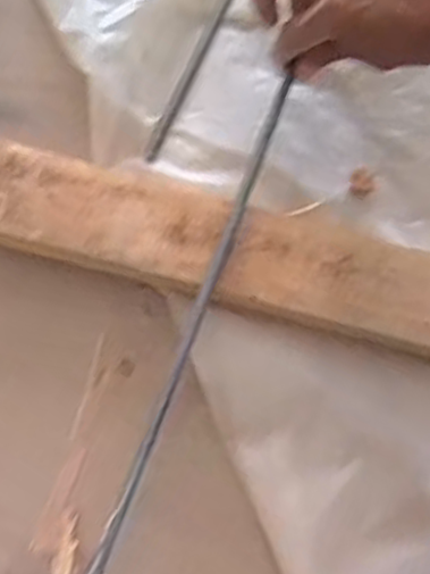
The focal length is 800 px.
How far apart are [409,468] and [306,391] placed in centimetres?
7.1

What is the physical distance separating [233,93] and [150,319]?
15.7cm

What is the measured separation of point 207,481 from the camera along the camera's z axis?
484 millimetres

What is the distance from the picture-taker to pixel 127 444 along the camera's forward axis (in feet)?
1.57

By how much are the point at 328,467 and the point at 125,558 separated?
12.9 cm

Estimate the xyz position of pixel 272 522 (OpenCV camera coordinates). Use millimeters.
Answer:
(32, 132, 466)

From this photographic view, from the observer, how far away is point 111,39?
1.615 ft

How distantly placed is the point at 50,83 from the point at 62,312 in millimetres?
149

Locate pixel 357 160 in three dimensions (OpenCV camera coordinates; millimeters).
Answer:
(91, -81, 515)

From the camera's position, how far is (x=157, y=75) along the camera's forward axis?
50.8cm

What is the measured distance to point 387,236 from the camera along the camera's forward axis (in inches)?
19.96

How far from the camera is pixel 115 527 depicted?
440 mm

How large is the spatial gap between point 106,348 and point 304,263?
130mm

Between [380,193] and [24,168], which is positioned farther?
[380,193]

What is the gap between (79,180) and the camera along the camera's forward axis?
0.46 meters

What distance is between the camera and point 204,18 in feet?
1.72

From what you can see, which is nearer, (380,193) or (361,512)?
(361,512)

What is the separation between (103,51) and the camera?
49.0 centimetres

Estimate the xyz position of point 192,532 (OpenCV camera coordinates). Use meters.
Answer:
(-0.014, 0.143, 0.480)

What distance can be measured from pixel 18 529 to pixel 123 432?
81mm

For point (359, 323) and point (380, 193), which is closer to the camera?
point (359, 323)
